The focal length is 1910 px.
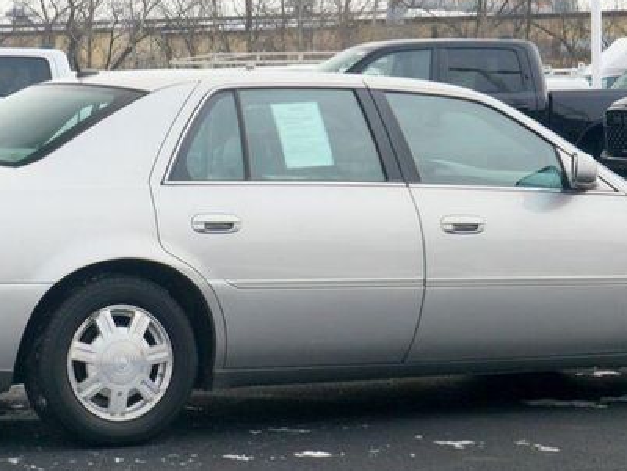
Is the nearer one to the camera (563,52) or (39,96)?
(39,96)

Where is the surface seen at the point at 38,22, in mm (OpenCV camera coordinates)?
(-6669, -5148, 46204)

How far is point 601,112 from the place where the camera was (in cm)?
1882

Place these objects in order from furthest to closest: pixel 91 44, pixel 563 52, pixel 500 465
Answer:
pixel 563 52 > pixel 91 44 > pixel 500 465

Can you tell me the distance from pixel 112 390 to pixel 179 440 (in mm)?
433

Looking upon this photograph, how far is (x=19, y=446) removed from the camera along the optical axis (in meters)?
7.52

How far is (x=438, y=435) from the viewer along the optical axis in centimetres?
786

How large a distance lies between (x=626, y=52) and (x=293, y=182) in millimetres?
33464

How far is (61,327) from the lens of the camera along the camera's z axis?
732 cm

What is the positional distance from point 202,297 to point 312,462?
2.73 ft

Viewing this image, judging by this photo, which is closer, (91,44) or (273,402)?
(273,402)

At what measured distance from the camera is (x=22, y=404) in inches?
338

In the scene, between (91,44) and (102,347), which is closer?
(102,347)

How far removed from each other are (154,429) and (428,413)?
1449 millimetres

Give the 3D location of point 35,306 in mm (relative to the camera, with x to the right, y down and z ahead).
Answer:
(-1071, 275, 7318)

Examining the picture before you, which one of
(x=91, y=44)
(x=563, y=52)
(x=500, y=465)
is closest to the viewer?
(x=500, y=465)

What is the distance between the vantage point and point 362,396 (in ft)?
29.2

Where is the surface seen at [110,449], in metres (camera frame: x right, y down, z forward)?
(-0.80, 0.84, 7.44)

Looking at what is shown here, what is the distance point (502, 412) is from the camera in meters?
8.46

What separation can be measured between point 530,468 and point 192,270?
5.07 feet

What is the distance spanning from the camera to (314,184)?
7.90m

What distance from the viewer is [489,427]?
804 cm

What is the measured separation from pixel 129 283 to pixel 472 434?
5.18 feet
